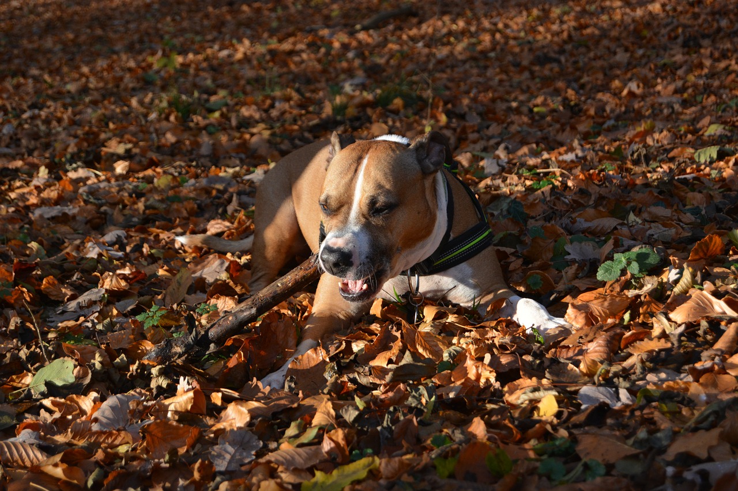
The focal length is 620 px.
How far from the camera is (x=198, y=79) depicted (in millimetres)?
10766

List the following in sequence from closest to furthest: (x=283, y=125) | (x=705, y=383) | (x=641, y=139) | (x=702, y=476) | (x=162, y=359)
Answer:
(x=702, y=476), (x=705, y=383), (x=162, y=359), (x=641, y=139), (x=283, y=125)

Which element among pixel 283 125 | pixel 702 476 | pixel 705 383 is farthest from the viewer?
pixel 283 125

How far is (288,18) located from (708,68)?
9622 mm

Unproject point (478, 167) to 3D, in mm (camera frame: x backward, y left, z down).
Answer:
(-6242, -1110, -787)

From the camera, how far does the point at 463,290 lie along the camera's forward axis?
3.99 m

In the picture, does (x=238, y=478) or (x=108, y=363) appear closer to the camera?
(x=238, y=478)

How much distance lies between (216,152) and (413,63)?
14.3ft

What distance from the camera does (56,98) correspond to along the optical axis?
10.2m

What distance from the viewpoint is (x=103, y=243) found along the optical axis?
5477 mm

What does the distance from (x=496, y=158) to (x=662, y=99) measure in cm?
258

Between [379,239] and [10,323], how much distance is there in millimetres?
2551

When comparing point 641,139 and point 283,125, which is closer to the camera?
point 641,139

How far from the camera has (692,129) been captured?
6.29 meters

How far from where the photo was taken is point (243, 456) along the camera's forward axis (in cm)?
254

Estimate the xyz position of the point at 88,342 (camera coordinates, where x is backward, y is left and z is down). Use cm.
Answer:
(-389, 177, 61)

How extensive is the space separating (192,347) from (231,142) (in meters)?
4.77

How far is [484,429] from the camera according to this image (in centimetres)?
237

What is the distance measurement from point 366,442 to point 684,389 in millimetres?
1278

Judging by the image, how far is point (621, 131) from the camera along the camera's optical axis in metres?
6.74

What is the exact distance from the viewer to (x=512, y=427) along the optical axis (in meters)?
2.41

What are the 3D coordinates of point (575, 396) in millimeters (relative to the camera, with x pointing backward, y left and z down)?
(-2584, -863, 632)

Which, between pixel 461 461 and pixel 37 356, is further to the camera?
pixel 37 356
